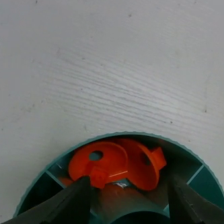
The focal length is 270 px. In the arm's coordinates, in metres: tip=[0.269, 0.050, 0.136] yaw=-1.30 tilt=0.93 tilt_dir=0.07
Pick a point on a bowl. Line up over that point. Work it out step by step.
Bowl: at (212, 188)
Spot straight below the gripper: (110, 172)
Offset right in the picture ≈ 0.067 m
Offset up in the picture ≈ -0.011 m
Picture right, in the arm's axes = (cos(yaw), sin(yaw)) = (cos(-1.30), sin(-1.30)) = (0.267, -0.964)
Picture up, in the arm's axes = (-sin(yaw), cos(yaw)) = (0.964, 0.267)
Move = offset right × picture right + offset up × picture up = 0.067 × (0.267, -0.964) + (-0.011) × (0.964, 0.267) = (0.007, -0.068) m
Target = tip + move = (0.269, 0.050) + (0.007, -0.068) = (0.276, -0.018) m
Length of the move = √(0.007² + (-0.068)²) = 0.068 m
Lined up already (within 0.02 m)? 0.068 ≥ 0.02, so no
